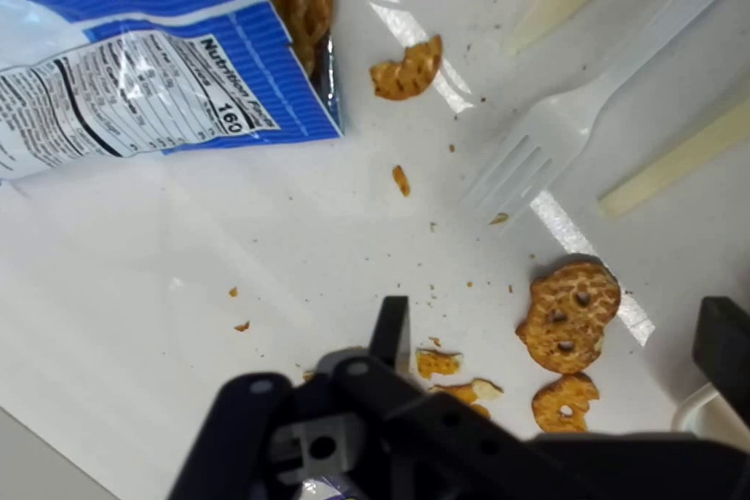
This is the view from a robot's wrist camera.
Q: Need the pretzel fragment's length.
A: 2.9cm
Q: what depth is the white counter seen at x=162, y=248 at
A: 26.3cm
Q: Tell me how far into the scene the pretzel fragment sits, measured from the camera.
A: 21.0cm
